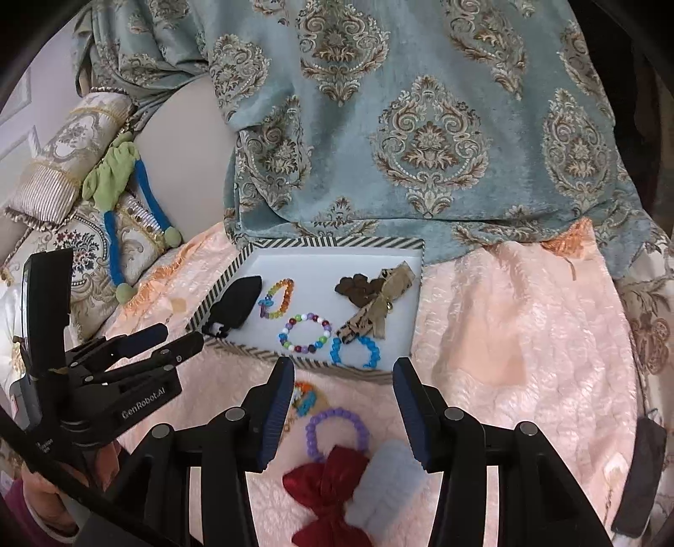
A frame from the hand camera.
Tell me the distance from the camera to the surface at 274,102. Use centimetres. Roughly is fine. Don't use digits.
Forty-one centimetres
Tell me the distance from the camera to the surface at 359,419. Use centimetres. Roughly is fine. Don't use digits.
Twenty-four centimetres
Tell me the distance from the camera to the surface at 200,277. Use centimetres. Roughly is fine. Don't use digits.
Fifty-one centimetres
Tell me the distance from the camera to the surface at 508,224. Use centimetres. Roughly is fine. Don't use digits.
Thirty-eight centimetres
